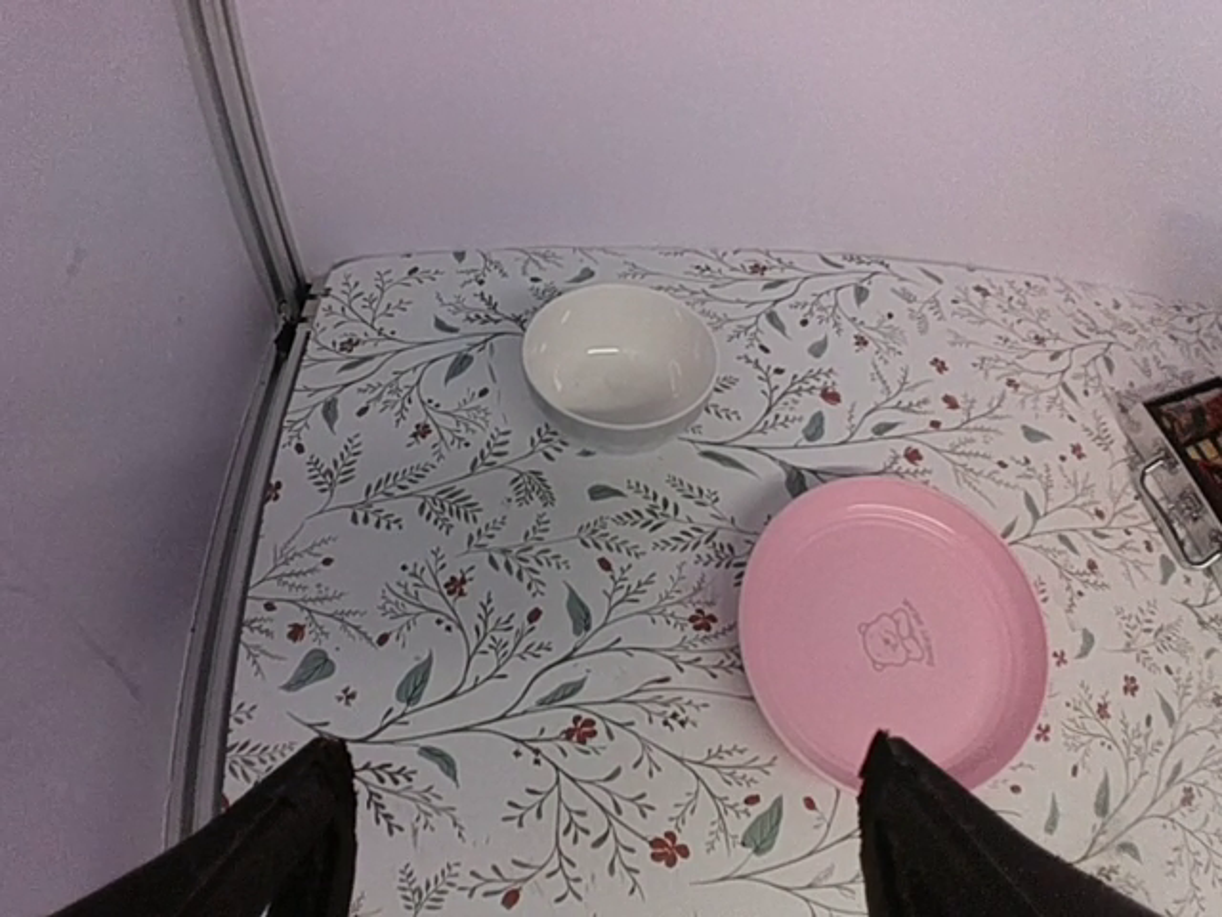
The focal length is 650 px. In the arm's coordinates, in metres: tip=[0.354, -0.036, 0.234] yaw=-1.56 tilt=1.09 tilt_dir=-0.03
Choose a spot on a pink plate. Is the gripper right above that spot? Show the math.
Pink plate: pixel (888, 616)
Spot straight below the gripper: (578, 840)
Offset right in the image ≈ 0.178 m
Offset up in the image ≈ 0.115 m
Image right, in the arm's axes = (cos(yaw), sin(yaw)) = (cos(-1.56), sin(-1.56)) = (0.011, -1.000)
Image up, in the arm's axes = (-sin(yaw), cos(yaw)) = (1.000, 0.011)
Move = offset right * image right + offset up * image up = 0.178 * (0.011, -1.000) + 0.115 * (1.000, 0.011) = (0.117, -0.177) m
Goal = tip + move = (0.354, -0.036) + (0.117, -0.177) = (0.471, -0.213) m
Distance to move = sqrt(0.117^2 + (-0.177)^2) = 0.212 m
Lined up (within 0.02 m)? 0.212 >= 0.02, so no
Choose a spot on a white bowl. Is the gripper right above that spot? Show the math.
White bowl: pixel (617, 358)
Spot straight below the gripper: (578, 840)
Offset right in the image ≈ 0.021 m
Offset up in the image ≈ 0.287 m
Image right, in the arm's axes = (cos(yaw), sin(yaw)) = (cos(-1.56), sin(-1.56)) = (0.011, -1.000)
Image up, in the arm's axes = (-sin(yaw), cos(yaw)) = (1.000, 0.011)
Move = offset right * image right + offset up * image up = 0.021 * (0.011, -1.000) + 0.287 * (1.000, 0.011) = (0.287, -0.018) m
Goal = tip + move = (0.354, -0.036) + (0.287, -0.018) = (0.641, -0.054) m
Distance to move = sqrt(0.287^2 + (-0.018)^2) = 0.288 m
Lined up (within 0.02 m)? 0.288 >= 0.02, so no
